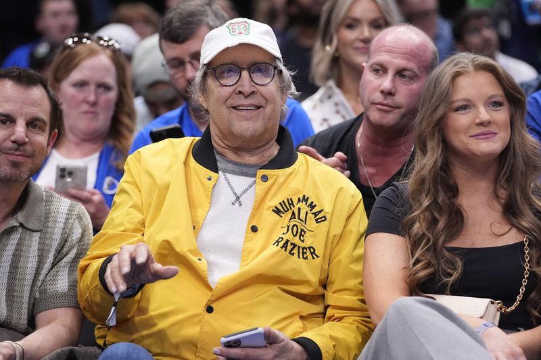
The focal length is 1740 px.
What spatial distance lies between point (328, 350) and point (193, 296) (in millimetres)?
573

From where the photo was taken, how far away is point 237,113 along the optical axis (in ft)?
22.5

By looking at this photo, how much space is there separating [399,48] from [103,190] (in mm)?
2032

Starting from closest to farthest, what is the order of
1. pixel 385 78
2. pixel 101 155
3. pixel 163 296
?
pixel 163 296 → pixel 385 78 → pixel 101 155

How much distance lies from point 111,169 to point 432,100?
3.00 m

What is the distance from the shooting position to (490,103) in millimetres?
6910

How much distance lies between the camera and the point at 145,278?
5738 mm

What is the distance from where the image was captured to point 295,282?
21.5ft

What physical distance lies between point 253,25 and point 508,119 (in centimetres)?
108

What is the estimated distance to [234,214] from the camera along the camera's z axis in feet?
22.0

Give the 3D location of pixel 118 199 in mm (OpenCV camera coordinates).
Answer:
(-587, 75, 6711)

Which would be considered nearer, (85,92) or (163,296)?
(163,296)

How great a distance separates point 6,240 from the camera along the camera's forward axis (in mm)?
6738

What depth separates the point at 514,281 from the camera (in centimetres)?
657

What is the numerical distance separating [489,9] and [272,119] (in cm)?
782

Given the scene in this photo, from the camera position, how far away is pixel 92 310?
6426mm

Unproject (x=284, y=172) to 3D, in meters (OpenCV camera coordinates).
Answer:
(0.05, -0.03, 6.79)

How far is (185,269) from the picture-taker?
21.4 feet

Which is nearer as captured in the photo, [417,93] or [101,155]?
[417,93]

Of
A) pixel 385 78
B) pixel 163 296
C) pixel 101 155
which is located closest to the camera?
pixel 163 296

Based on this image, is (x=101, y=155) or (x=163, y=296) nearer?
(x=163, y=296)

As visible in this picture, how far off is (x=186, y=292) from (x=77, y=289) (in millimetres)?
562

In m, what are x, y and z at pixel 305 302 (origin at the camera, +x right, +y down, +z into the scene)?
(0.13, 0.47, 6.65)
